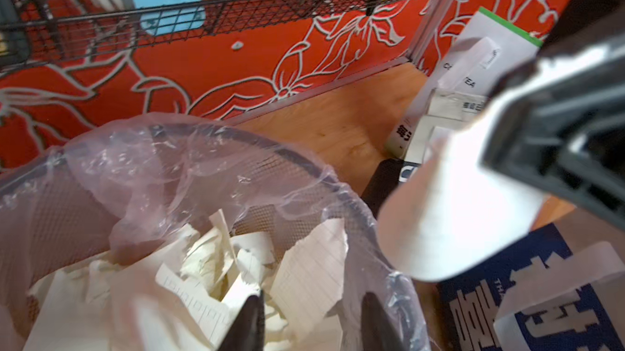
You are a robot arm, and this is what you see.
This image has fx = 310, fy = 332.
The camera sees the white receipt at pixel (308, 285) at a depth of 0.202 meters.
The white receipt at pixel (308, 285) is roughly 0.046 meters across.
